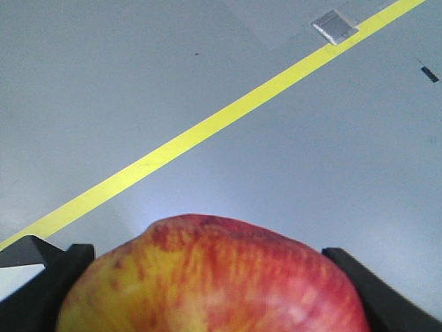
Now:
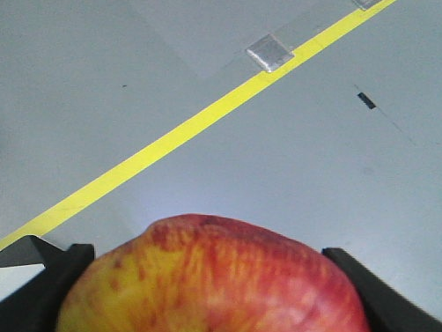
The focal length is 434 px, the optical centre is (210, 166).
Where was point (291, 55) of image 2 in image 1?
[356, 30]
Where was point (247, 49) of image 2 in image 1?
[313, 23]
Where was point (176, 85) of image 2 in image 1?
[246, 55]
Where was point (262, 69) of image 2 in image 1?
[328, 42]
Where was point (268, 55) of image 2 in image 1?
[334, 29]
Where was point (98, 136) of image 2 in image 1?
[174, 100]
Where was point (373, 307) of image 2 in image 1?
on the gripper
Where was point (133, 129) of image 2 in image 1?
[207, 94]
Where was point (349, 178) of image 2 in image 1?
[414, 145]
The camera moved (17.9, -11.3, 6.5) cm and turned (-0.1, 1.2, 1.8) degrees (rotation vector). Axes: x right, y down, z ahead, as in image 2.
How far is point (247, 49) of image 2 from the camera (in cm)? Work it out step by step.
Same point in image 1: (313, 23)
Lens distortion: small
With the camera's turn undone = (313, 23) rotated by (0.1, -1.2, -1.8) degrees = (299, 20)
Shift in x = 299 − 247 = 52 px
Pixels from centre = 299 − 210 = 89 px
Depth = (focal length × move right − pixels from centre × move ahead) / shift = (434 × 17.9 − 89 × 6.5) / 52 = (7768.6 − 578.5) / 52 = 7190.1 / 52 = 138.3 cm
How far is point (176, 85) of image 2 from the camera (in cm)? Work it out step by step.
Same point in image 1: (246, 55)
Lens distortion: small
With the camera's turn undone = (246, 55) rotated by (0.1, -1.2, -1.8) degrees = (233, 53)
Shift in x = 233 − 176 = 57 px
Pixels from centre = 233 − 210 = 23 px
Depth = (focal length × move right − pixels from centre × move ahead) / shift = (434 × 17.9 − 23 × 6.5) / 57 = (7768.6 − 149.5) / 57 = 7619.1 / 57 = 133.7 cm
